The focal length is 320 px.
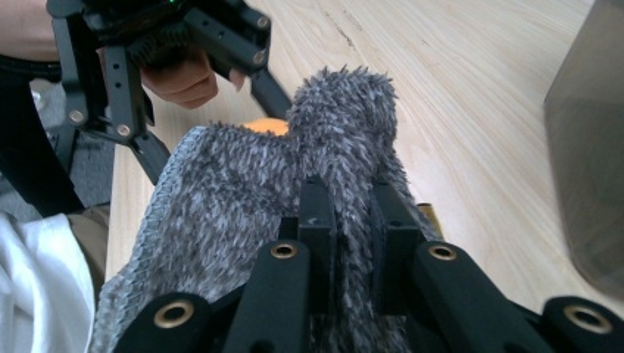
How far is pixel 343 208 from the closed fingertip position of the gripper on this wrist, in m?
0.03

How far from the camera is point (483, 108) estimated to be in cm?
29.7

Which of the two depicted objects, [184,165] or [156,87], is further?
[156,87]

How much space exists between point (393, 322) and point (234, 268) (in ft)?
0.14

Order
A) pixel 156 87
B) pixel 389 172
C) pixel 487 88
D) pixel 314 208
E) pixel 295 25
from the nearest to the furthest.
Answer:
pixel 314 208 → pixel 389 172 → pixel 156 87 → pixel 487 88 → pixel 295 25

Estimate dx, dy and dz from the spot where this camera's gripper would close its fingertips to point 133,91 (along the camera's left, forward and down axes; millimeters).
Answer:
(100, 51, -50)

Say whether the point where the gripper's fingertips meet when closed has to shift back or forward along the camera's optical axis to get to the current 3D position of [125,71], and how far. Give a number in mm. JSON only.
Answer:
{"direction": "forward", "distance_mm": 50}

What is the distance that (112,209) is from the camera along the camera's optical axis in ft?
0.81

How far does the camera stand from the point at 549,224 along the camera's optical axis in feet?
0.72

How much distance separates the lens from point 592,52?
22.4 centimetres

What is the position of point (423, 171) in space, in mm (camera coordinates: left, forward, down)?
(-89, 255, -4)

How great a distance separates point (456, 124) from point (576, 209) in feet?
0.36

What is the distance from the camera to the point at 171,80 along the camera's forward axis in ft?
0.67

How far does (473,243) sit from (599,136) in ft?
0.33

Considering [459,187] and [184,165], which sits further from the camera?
[459,187]

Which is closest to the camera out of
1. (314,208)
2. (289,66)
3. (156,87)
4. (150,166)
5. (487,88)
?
(314,208)

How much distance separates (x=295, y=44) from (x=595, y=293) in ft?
1.16

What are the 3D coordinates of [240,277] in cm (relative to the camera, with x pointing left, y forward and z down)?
(1.9, 8.5, 2.7)

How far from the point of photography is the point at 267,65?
176 millimetres

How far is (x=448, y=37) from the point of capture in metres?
0.38

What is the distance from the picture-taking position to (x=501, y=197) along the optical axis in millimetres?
236

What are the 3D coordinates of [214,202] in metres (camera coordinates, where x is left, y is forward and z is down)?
(0.030, 0.097, 0.008)

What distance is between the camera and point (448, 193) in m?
0.24

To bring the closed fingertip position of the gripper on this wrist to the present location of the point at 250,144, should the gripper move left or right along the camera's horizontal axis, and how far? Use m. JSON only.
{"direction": "left", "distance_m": 0.030}

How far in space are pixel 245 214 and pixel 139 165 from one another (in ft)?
0.72

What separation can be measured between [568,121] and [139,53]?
29.7 cm

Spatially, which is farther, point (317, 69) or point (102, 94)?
point (317, 69)
